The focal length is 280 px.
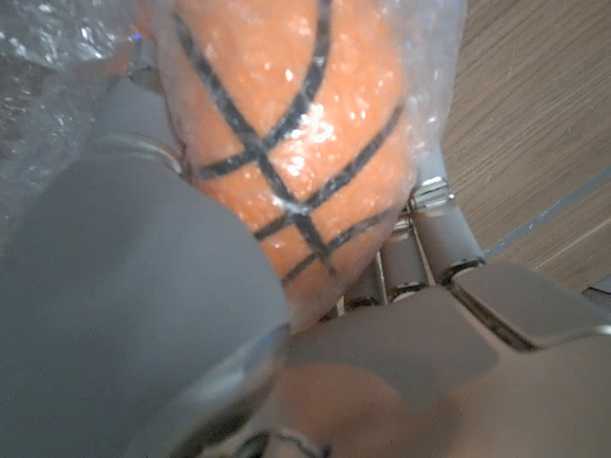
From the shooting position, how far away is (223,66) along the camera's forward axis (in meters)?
0.074

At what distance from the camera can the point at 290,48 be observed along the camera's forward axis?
0.074 m

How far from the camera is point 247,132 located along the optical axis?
7.7 cm

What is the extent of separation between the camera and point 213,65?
75 millimetres

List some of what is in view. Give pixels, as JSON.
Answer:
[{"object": "basketball", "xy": [292, 127]}]

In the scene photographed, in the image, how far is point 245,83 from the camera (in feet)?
0.244

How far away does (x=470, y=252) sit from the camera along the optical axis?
0.088 m

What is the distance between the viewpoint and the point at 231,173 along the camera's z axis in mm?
80

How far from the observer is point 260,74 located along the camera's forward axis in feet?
0.242
